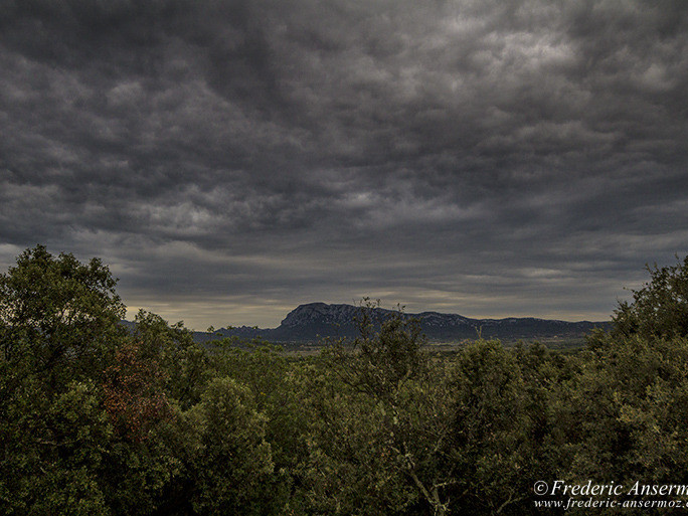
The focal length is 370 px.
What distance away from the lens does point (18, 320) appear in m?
23.7

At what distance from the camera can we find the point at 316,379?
27.9 metres

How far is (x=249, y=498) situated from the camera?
33346 millimetres

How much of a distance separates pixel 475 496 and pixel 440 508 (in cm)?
488

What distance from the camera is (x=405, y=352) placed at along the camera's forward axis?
26.6 meters

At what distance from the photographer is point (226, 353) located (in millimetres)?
51302

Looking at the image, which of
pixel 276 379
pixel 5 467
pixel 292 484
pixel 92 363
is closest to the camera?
pixel 5 467

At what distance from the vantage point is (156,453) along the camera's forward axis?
95.7 ft

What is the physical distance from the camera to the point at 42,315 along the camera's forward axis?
2454 centimetres

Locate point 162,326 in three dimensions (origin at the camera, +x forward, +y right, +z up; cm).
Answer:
(3839, -1929, -733)

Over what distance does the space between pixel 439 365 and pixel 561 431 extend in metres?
8.39

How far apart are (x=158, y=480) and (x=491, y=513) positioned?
23133mm

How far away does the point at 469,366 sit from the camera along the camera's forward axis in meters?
24.3

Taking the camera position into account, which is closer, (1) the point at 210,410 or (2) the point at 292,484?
(1) the point at 210,410

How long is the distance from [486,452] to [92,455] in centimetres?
2487

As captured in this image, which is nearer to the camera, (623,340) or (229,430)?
(623,340)

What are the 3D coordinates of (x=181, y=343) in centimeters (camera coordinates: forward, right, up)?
(4314, -1936, -1025)

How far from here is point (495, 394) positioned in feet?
75.7

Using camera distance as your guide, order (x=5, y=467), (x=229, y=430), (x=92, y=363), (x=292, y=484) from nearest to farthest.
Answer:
(x=5, y=467), (x=92, y=363), (x=229, y=430), (x=292, y=484)

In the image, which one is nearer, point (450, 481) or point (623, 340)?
point (450, 481)

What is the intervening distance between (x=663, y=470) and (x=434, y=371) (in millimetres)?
11553

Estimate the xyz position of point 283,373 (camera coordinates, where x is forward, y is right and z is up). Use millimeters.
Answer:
(52707, -8819, -16741)

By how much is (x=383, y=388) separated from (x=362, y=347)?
3370 mm
